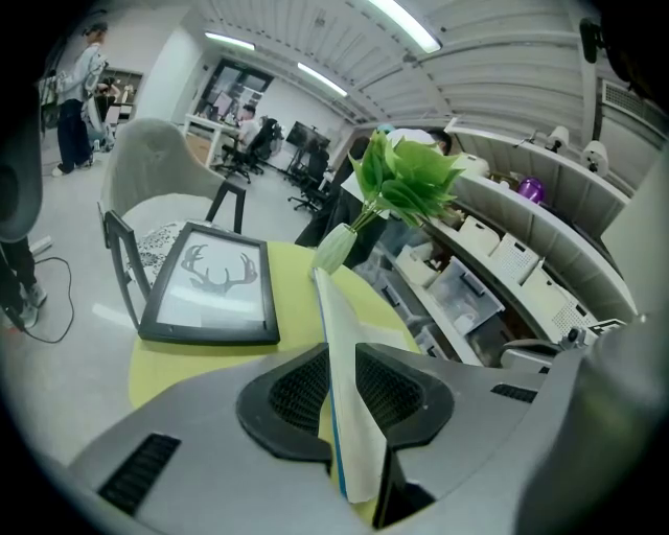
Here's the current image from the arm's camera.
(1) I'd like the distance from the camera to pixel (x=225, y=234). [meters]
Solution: 0.25 m.
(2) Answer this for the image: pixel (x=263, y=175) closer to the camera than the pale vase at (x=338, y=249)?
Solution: No.
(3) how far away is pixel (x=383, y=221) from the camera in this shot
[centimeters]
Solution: 97 cm.
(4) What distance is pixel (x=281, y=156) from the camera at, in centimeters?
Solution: 419 cm.
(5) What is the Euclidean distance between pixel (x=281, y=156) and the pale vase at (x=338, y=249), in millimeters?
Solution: 5499 mm.
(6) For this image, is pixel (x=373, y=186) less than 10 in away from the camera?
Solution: Yes.
